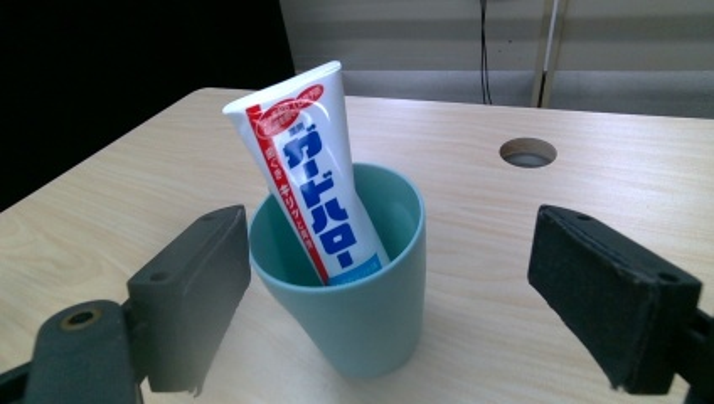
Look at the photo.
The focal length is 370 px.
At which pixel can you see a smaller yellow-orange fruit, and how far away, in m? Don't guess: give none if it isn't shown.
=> none
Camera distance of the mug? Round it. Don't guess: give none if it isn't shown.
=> 0.17m
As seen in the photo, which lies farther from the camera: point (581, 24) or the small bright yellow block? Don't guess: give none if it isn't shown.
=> none
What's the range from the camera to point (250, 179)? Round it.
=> 0.40m
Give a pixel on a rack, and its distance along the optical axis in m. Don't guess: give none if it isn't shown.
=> none
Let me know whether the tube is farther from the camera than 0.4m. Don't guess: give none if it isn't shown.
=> no
